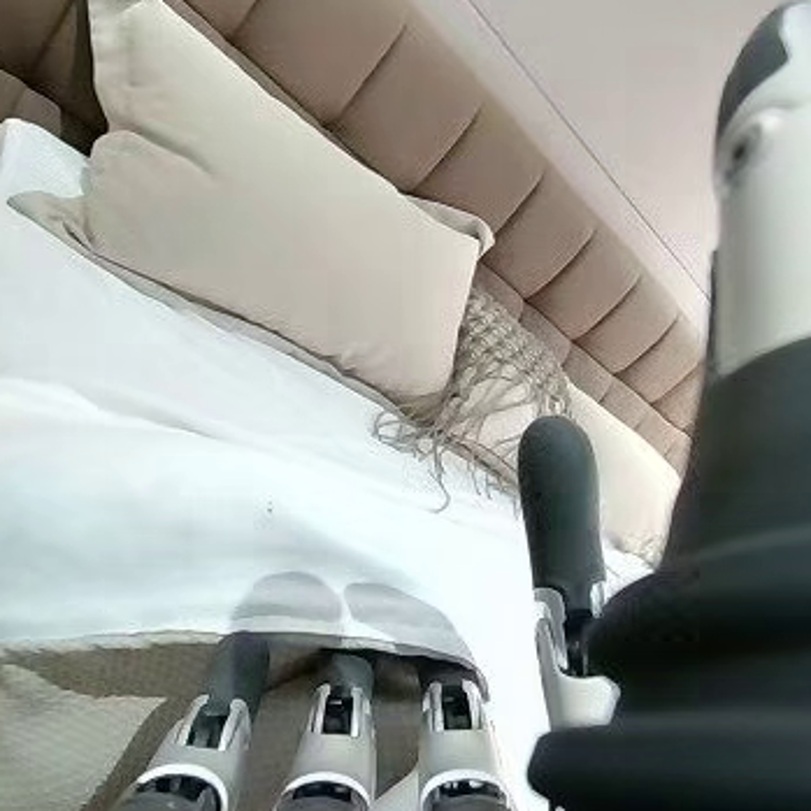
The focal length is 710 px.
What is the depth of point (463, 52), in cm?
121.2
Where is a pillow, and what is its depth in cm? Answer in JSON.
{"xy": [219, 198], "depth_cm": 81.8}
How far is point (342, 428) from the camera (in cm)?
88.8
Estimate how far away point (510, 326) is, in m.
1.246
